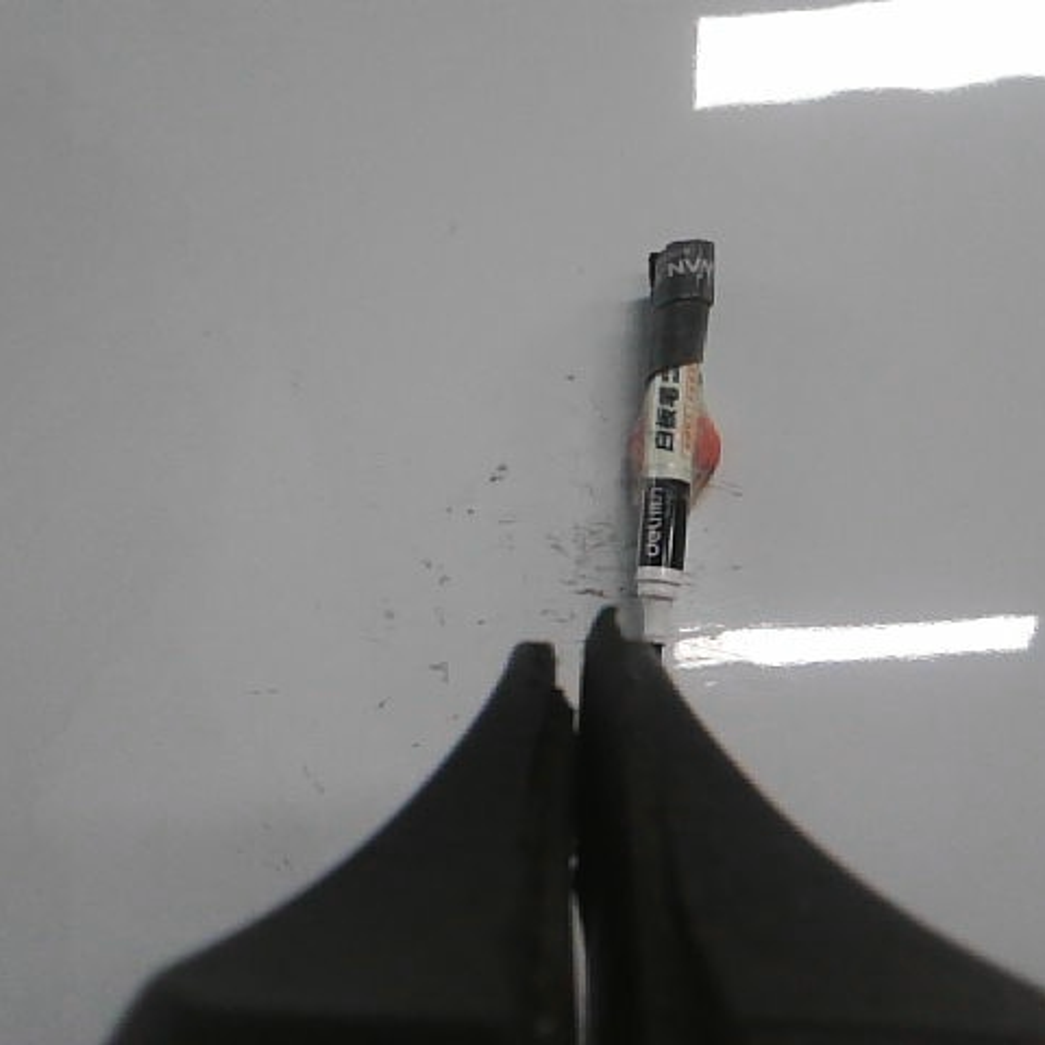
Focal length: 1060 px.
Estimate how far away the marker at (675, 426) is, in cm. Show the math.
Actual size ≈ 11.5 cm
Edges: (675, 242), (675, 597)
Size in the image = 597 - 242 = 355 px
Depth = focal length × actual size / size in the image = 1060 × 11.5 / 355 = 34.3 cm
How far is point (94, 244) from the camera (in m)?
0.379
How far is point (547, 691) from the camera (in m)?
0.113
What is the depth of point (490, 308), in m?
0.371
